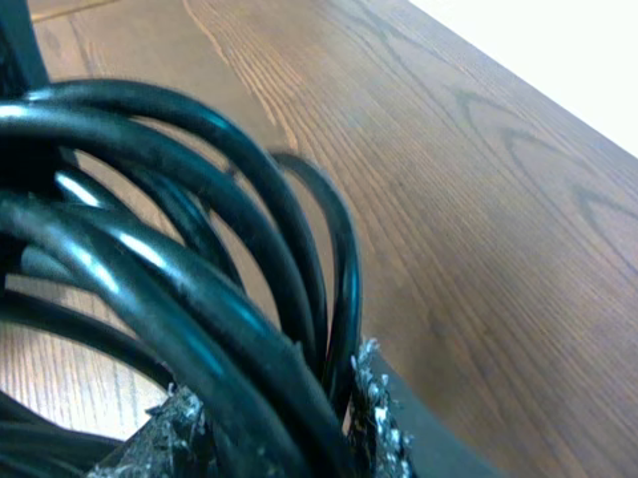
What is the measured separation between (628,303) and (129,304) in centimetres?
49.2

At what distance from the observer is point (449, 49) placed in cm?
66.7

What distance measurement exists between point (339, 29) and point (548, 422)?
1.980ft

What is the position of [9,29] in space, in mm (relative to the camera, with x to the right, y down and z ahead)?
(-51, -35, 67)

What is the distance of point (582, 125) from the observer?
0.576 metres

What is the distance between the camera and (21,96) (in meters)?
0.066

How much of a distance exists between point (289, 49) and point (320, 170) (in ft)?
0.862

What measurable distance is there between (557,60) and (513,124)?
0.333 ft

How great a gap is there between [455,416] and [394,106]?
1.286 feet

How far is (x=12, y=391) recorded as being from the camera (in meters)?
0.354

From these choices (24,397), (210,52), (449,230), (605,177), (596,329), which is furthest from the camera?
(210,52)

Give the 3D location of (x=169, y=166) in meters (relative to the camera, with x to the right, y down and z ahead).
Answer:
(-0.022, -0.011, 0.061)

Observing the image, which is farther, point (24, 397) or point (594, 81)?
point (594, 81)

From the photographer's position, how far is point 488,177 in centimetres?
51.8

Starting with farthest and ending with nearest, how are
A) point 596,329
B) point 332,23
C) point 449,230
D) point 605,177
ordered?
point 332,23
point 605,177
point 449,230
point 596,329

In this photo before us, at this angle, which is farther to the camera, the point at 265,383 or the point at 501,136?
the point at 501,136

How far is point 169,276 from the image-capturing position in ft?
0.195

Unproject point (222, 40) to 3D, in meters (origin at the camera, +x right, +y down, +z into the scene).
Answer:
(-0.153, -0.315, 0.668)

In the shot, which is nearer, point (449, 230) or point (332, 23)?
point (449, 230)

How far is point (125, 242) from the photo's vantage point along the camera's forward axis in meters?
0.060

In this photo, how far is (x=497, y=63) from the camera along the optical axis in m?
0.648

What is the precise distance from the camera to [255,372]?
0.191 feet
